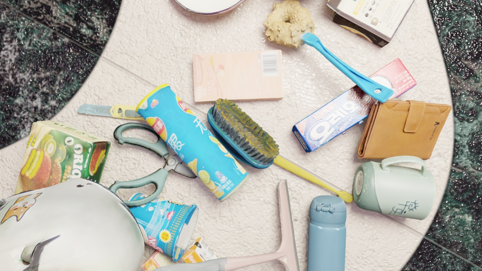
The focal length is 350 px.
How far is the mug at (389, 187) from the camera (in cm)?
56.3
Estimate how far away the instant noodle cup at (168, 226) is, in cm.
59.2
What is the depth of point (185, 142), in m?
0.548
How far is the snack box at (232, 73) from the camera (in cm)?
61.1
